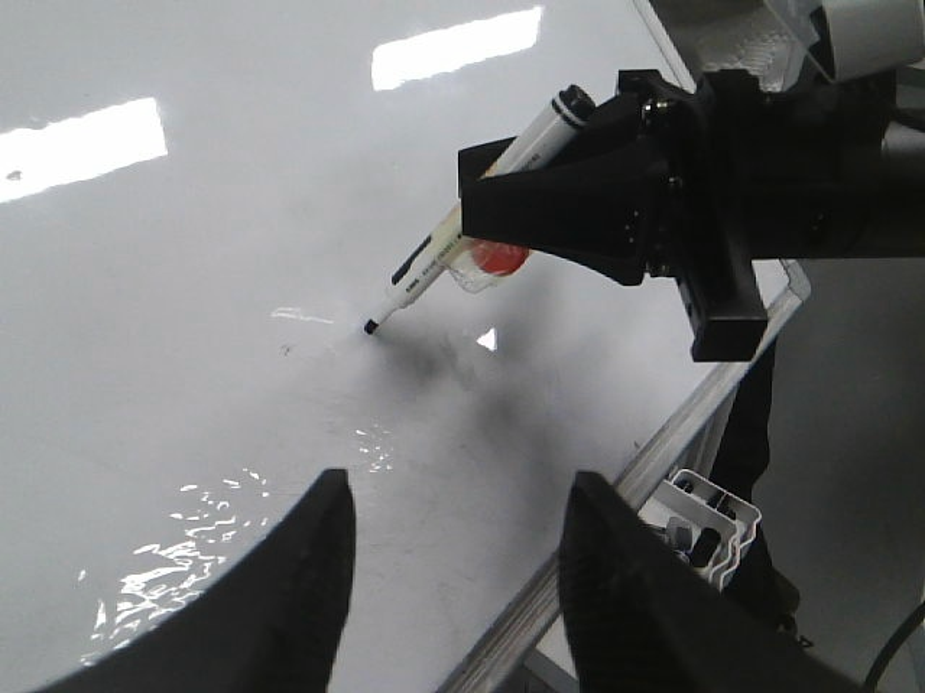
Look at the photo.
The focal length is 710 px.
- Alignment to the marker at x=554, y=129, two components please: lateral and vertical. Roughly is fine.
- 35 mm to the right and 46 mm up, roughly.
- Distance the end effector must still advance to come level with the marker at x=554, y=129? Roughly is fine.
- It's 163 mm.
